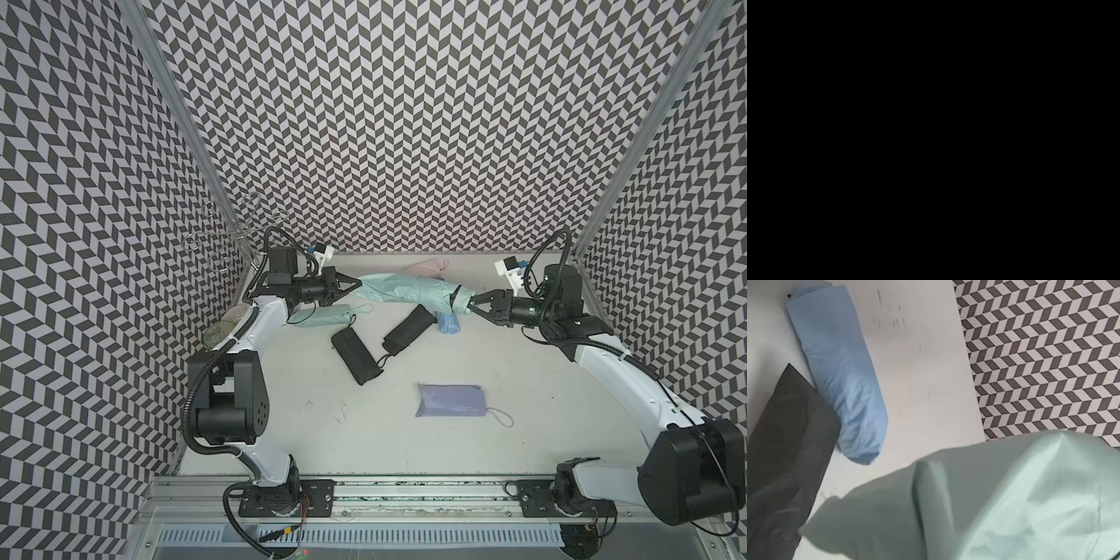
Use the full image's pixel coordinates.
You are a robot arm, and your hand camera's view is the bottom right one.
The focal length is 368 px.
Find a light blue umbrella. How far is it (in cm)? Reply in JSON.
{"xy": [841, 364], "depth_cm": 36.1}
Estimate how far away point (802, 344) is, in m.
0.365
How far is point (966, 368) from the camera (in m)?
0.812
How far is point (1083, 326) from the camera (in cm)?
75.6
